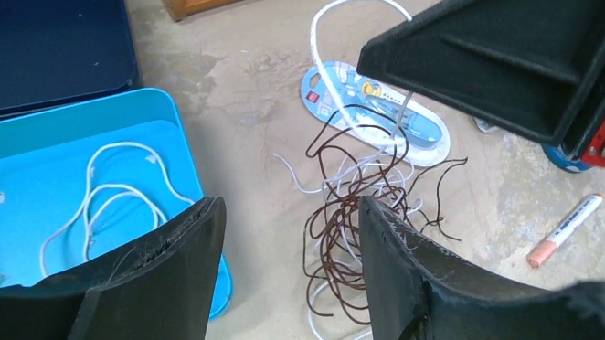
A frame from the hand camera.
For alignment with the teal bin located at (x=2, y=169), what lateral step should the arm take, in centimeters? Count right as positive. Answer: -24.5
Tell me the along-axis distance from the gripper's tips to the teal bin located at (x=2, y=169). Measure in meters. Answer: 0.115
